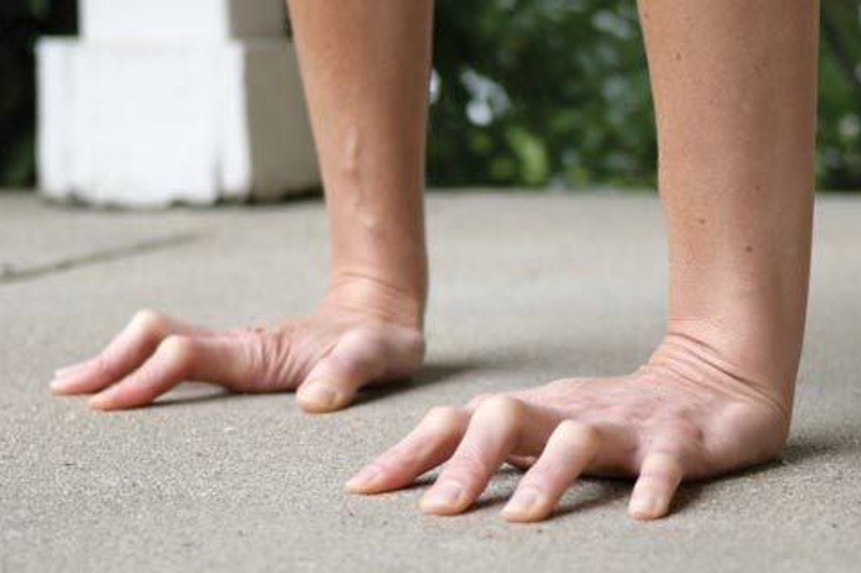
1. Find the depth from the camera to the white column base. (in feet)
About 7.8 feet.
